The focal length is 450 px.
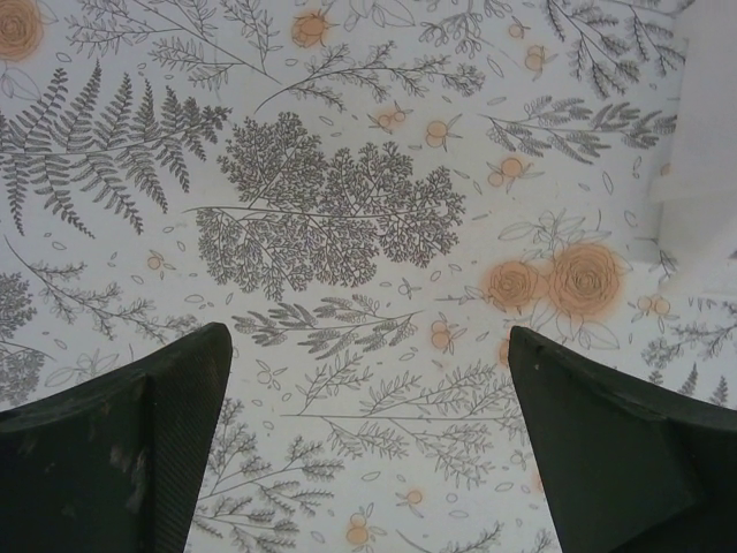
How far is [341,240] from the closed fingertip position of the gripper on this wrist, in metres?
0.123

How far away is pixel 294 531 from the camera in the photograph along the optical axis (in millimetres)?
277

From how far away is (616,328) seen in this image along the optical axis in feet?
0.862

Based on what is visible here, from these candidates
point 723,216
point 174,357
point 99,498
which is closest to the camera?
point 99,498

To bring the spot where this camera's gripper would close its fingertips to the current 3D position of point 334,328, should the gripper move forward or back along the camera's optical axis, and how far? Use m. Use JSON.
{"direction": "forward", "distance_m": 0.118}

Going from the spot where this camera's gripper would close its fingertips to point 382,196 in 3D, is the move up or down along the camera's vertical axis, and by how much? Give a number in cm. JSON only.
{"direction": "up", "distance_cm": 6.6}

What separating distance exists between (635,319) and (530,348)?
0.172 m

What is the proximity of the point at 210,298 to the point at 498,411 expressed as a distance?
18.4 cm

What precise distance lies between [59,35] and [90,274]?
141 mm

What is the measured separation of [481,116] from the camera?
0.844 ft

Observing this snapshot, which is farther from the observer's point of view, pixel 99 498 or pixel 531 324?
pixel 531 324

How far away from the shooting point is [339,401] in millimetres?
270

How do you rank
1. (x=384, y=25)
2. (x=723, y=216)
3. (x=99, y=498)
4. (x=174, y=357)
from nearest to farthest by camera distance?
1. (x=99, y=498)
2. (x=174, y=357)
3. (x=723, y=216)
4. (x=384, y=25)

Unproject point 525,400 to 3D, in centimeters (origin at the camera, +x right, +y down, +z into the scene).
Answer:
(4.9, 3.7, 13.5)

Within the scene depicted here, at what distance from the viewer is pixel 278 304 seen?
26.8 centimetres

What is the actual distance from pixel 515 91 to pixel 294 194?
0.140 meters

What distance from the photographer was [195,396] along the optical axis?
11.7cm

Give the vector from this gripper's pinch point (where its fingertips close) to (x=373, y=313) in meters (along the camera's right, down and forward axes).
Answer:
(0.005, 0.003, 0.117)

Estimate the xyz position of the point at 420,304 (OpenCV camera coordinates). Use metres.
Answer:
(0.033, 0.016, 0.265)

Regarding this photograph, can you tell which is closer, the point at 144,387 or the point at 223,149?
the point at 144,387

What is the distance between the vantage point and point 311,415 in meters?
0.272

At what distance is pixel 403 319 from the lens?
0.266 meters

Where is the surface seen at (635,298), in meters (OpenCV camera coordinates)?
(0.158, 0.013, 0.261)

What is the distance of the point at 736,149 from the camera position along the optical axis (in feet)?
0.680

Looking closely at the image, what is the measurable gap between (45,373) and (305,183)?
0.651 feet

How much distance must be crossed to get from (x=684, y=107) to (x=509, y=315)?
149 mm
